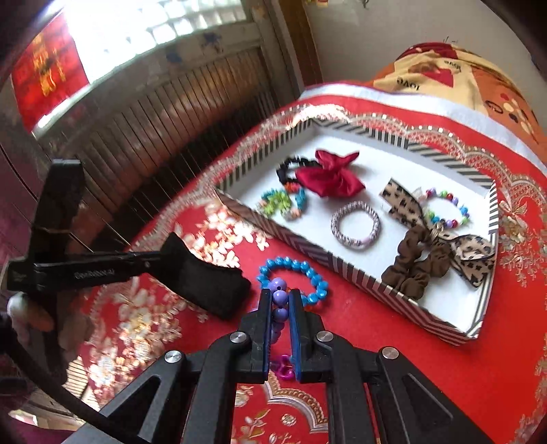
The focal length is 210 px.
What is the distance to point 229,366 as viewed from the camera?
63 millimetres

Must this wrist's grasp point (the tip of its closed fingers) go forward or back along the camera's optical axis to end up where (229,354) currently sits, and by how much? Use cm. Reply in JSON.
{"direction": "back", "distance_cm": 6.1}

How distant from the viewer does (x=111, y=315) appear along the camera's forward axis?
236mm

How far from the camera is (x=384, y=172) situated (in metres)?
0.252

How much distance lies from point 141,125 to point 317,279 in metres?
0.457

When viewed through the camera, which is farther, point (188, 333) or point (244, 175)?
point (244, 175)

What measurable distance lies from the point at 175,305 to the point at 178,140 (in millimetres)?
393

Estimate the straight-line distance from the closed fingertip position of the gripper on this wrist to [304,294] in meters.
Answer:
0.065

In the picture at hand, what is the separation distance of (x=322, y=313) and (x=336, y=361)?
0.374 feet

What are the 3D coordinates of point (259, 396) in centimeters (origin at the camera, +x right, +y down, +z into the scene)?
(-1.3, 13.1, 14.5)

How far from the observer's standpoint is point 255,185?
0.980 ft

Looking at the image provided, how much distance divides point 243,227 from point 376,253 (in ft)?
0.521

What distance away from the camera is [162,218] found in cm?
32.8

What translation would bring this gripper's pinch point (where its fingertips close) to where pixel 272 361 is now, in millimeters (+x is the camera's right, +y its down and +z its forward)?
(-3, 64, 28)

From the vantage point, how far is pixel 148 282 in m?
0.252

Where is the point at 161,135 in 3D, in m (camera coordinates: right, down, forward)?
(-0.258, -0.243, 0.384)

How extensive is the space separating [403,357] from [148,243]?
0.353 m

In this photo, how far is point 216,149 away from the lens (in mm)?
517

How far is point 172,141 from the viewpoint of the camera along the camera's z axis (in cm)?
41.2

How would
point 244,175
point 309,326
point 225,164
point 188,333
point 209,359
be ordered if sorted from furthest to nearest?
point 225,164 > point 244,175 > point 188,333 > point 309,326 > point 209,359

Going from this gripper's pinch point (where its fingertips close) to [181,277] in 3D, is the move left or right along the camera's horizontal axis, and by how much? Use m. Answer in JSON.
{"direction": "left", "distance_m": 0.098}

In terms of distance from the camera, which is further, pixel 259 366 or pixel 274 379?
pixel 274 379

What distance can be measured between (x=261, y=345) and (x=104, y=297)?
0.342m

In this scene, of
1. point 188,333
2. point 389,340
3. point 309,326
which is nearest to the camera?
point 309,326

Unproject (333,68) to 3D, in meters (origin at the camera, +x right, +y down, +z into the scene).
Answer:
(0.214, -0.640, 0.556)

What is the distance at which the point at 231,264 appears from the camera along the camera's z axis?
0.761ft
